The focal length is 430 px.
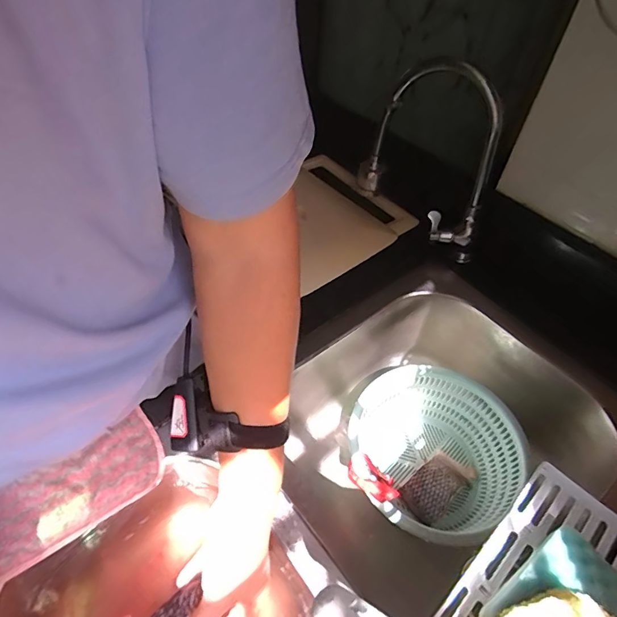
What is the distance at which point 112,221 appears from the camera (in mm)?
271

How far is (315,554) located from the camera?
44.0 cm

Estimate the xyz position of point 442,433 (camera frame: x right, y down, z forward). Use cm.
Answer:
(23.1, 21.5, 74.0)

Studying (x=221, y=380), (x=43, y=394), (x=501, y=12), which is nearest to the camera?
(x=43, y=394)

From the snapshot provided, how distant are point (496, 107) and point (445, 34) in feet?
0.828

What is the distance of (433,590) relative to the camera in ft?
1.898

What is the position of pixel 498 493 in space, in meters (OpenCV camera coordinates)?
(0.280, 0.273, 0.634)

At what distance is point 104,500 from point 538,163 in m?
0.821

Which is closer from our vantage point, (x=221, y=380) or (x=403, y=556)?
(x=221, y=380)

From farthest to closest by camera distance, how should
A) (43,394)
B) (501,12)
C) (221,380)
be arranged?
(501,12)
(221,380)
(43,394)

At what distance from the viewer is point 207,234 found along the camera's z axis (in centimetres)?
31.6

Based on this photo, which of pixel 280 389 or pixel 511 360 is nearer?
pixel 280 389

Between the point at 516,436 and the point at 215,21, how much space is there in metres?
0.651

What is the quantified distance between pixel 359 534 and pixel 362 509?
0.113 feet

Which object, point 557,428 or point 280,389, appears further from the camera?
point 557,428

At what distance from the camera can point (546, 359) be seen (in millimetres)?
613

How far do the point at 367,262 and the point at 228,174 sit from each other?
2.156ft

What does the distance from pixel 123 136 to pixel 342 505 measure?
60.0 cm

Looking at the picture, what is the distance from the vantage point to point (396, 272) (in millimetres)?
832

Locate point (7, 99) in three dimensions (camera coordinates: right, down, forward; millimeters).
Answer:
(-125, -87, 179)

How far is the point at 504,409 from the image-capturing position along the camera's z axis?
2.189 ft

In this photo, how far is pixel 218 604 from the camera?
0.385 meters

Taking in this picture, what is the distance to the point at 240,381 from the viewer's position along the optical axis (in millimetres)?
351
